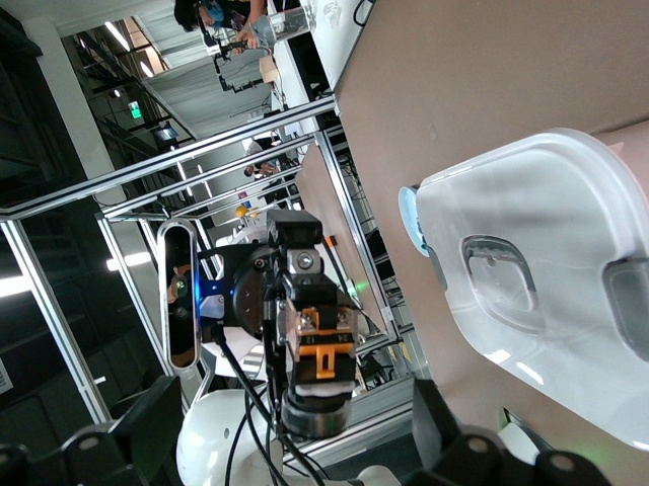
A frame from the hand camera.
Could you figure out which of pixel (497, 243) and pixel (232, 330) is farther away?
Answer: Pixel (497, 243).
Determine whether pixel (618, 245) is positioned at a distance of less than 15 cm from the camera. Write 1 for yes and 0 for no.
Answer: 0
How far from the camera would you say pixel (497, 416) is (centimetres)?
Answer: 98.2 cm.
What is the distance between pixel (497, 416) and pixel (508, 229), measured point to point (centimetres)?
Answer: 84.4 cm.
